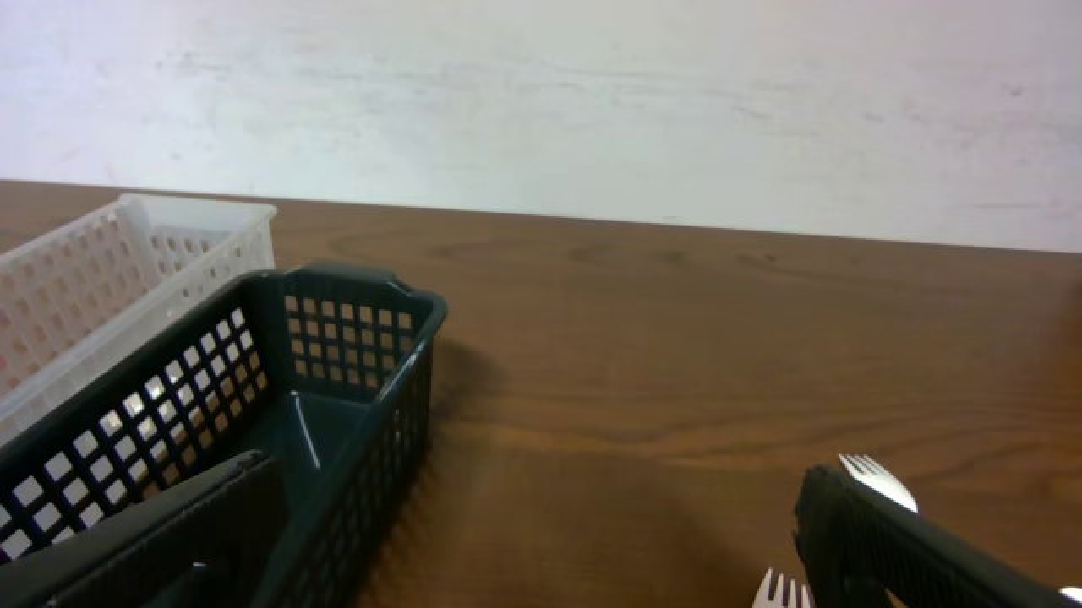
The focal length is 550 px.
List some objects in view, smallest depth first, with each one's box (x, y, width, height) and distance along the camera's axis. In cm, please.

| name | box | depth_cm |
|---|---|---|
| dark green plastic basket | [0, 263, 446, 343] | 34.5 |
| white plastic basket | [0, 194, 276, 250] | 37.4 |

